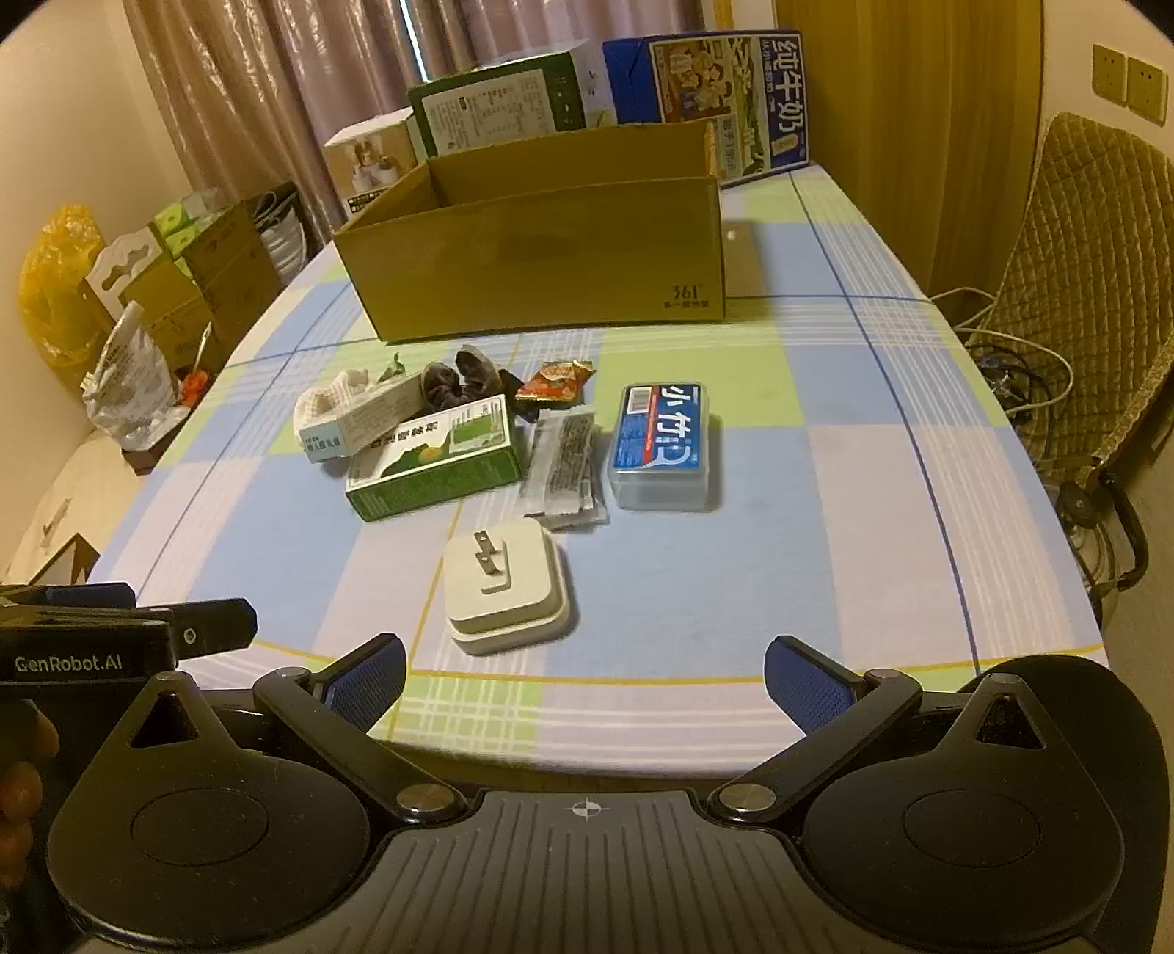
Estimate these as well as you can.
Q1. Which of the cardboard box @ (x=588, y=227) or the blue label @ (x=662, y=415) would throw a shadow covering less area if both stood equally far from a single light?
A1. The blue label

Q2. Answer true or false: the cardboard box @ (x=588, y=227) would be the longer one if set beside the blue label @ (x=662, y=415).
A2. True

